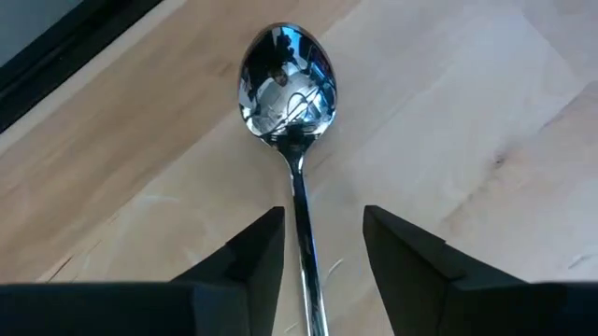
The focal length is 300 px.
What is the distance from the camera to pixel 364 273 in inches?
4.51

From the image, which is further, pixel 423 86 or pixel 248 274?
pixel 423 86

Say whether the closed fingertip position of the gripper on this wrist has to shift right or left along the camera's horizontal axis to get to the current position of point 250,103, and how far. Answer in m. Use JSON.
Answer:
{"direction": "left", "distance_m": 0.028}

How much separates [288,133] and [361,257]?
2.13 inches

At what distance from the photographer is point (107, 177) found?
11.3cm

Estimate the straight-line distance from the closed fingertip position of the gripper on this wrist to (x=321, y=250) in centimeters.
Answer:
1.3

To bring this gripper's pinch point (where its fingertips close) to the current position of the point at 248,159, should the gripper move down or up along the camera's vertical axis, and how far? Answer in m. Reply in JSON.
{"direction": "up", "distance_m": 0.022}

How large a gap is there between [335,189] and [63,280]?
106 millimetres

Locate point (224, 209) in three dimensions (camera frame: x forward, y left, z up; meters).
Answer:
(0.114, 0.028, -0.015)

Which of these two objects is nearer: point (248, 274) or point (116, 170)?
point (248, 274)

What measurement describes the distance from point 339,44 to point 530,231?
4.09 inches

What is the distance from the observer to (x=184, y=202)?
0.11m

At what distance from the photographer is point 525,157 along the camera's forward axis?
0.387 feet

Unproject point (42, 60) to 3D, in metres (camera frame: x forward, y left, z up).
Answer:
(0.115, 0.098, 0.042)

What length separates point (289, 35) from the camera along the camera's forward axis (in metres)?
0.11

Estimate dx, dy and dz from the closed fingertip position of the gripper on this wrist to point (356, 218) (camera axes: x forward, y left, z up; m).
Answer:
(0.006, -0.011, 0.000)

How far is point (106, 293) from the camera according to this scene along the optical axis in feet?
0.11

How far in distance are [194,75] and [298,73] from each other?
0.04m

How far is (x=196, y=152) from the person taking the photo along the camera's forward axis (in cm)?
11.4

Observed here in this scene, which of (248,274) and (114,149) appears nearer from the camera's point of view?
(248,274)

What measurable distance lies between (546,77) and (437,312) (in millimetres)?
112

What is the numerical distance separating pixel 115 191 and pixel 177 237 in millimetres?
29

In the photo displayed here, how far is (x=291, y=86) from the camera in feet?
0.35

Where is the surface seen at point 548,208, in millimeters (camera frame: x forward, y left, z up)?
(117, -97, -15)

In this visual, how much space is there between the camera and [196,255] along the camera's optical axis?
0.11 metres
